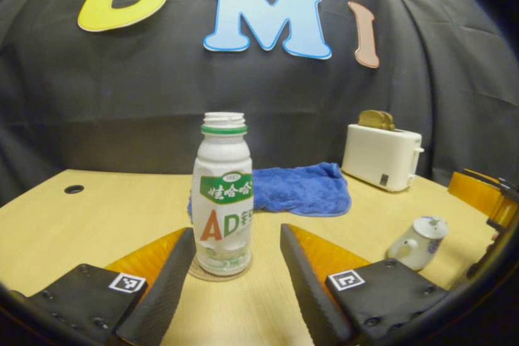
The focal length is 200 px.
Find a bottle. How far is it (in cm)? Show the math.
Pixel: (221, 196)
Edges: (191, 194), (253, 194)
Size in pixels = 253 − 191 = 62 px
Actual size ≈ 5.7 cm
Distance = focal length × actual size ÷ size in pixels = 200 × 5.7 ÷ 62 = 18.4 cm
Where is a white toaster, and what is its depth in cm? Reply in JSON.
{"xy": [380, 154], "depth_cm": 41.5}
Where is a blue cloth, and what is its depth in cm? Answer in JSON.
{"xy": [305, 190], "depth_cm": 40.1}
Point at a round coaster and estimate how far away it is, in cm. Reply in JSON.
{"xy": [196, 272], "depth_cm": 20.1}
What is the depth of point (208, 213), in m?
0.174
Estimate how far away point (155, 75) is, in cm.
46.8
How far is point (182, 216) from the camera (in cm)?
35.3
